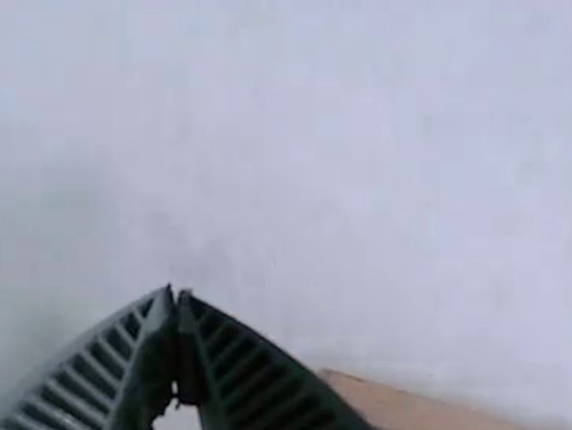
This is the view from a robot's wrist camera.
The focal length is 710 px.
Input: How far is pixel column 395, row 287 from where the picture was taken? Report lengths in millimetres. A rough figure will do. Answer in JSON.
Output: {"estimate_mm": 167}
Input: between pixel column 349, row 274 and pixel column 162, row 352 which is further from camera
Answer in JSON.
Output: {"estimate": "pixel column 349, row 274"}
Input: Which one is less deep in the scene, pixel column 335, row 273 or pixel column 247, row 419? Answer in JSON.
Output: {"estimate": "pixel column 247, row 419"}
Input: Find the depth of pixel column 507, row 287. Report lengths in millimetres. A rough figure will do. Answer in JSON.
Output: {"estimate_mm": 173}
Input: If you stretched a string from pixel column 395, row 287 straight to pixel column 349, row 274, how long would it be? Report lengths in millimetres. A rough figure will do. Answer in JSON.
Output: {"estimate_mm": 11}
Input: Camera distance of pixel column 92, row 84? Report lengths in millimetres. A rough figure will do. Answer in JSON.
Output: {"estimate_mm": 156}
Input: what's the real distance pixel column 335, row 273 to pixel column 162, row 352
Report lengths in millimetres. A rough figure will do. Answer in JSON.
Output: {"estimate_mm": 56}
